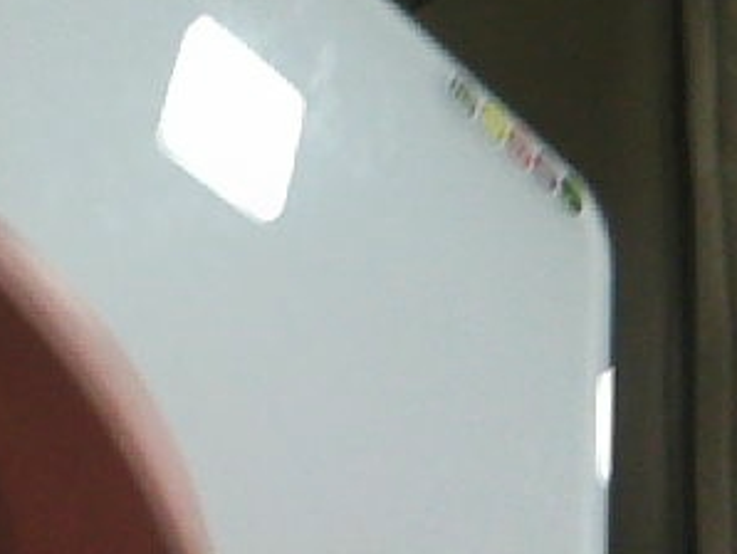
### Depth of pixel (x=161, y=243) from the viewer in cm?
53.7 cm

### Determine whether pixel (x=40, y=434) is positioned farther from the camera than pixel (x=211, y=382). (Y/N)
N

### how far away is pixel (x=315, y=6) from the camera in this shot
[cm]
69.1 cm

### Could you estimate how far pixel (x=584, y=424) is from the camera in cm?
77.6 cm

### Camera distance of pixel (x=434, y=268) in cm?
70.1 cm

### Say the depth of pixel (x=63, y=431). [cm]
15.7 cm

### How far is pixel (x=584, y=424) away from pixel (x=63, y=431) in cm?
64.7 cm

